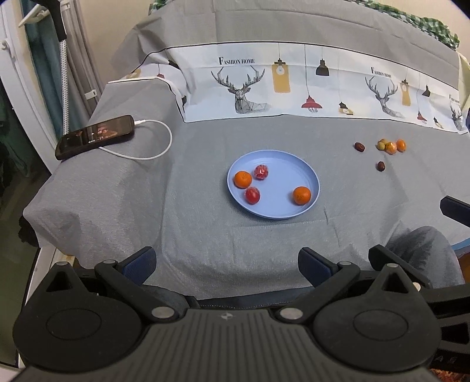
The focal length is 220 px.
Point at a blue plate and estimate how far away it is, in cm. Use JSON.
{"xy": [293, 212], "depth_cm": 42.8}
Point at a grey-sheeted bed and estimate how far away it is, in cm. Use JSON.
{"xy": [205, 235], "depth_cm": 41.0}
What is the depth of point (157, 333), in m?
0.049
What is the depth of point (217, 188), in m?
0.482
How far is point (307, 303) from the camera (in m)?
0.064
